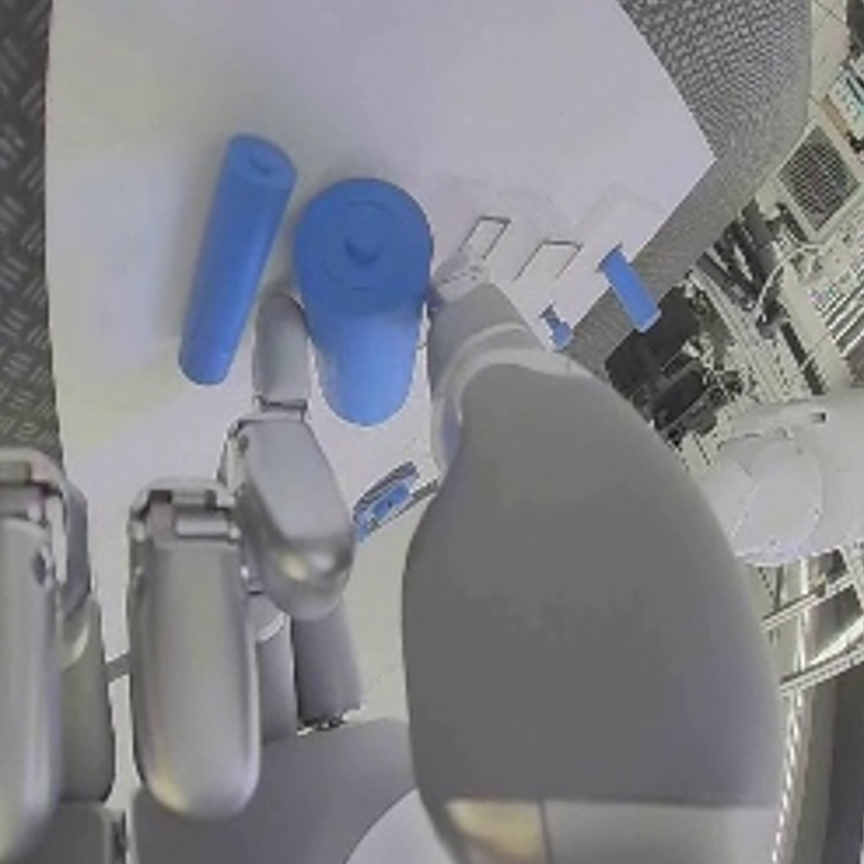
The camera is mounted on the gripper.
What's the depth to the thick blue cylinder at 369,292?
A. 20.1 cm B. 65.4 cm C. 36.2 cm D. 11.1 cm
D. 11.1 cm

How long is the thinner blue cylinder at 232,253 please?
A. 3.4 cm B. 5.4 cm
B. 5.4 cm

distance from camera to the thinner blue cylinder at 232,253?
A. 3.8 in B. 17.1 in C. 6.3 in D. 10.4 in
A. 3.8 in

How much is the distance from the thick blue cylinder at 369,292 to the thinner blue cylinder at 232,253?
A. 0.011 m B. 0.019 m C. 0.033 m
C. 0.033 m

